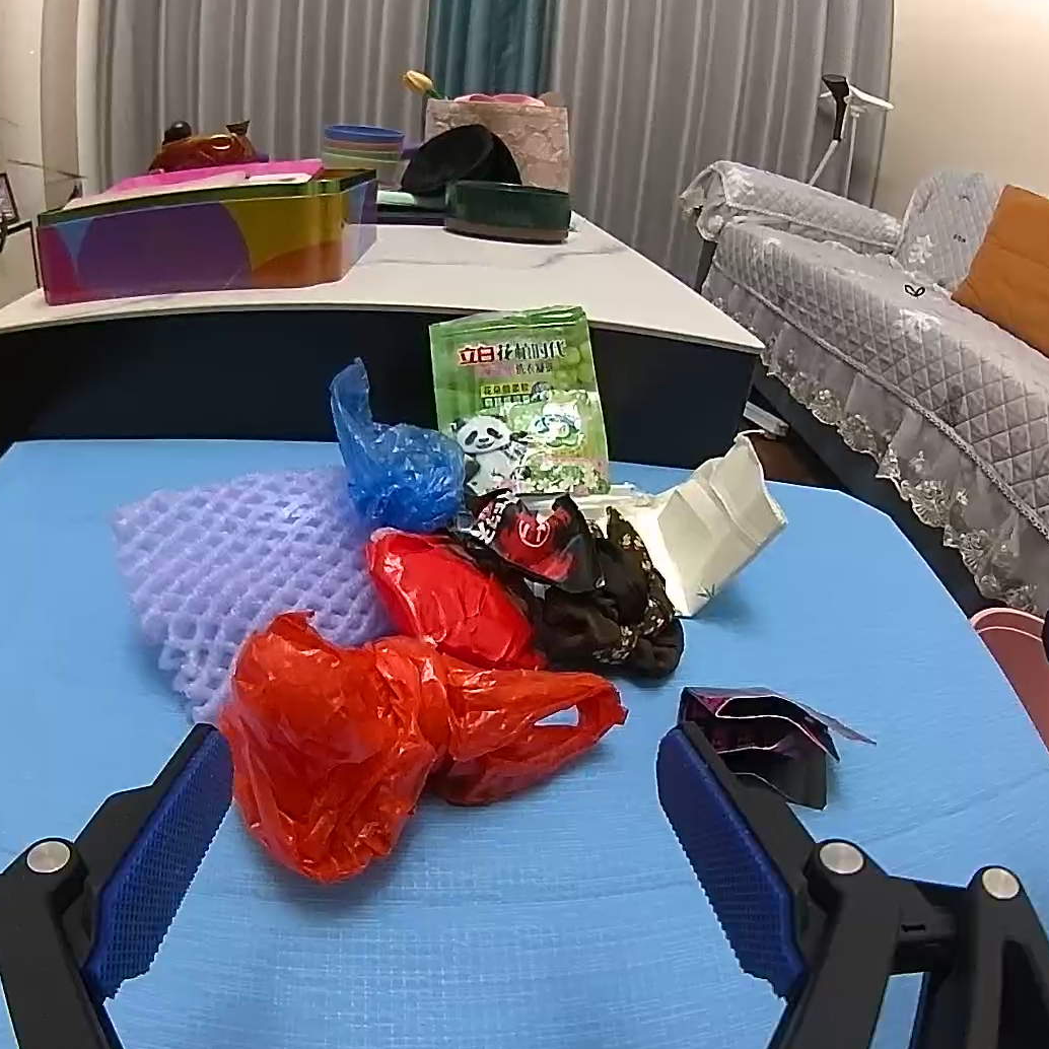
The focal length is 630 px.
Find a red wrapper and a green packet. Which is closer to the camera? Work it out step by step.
Red wrapper: at (437, 595), depth ≈ 24.7 cm
Green packet: at (516, 385), depth ≈ 36.4 cm
Compare the depths: 24.7 < 36.4
Closer: red wrapper
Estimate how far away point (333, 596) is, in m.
0.260
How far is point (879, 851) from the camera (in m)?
0.194
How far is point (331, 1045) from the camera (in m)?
0.143
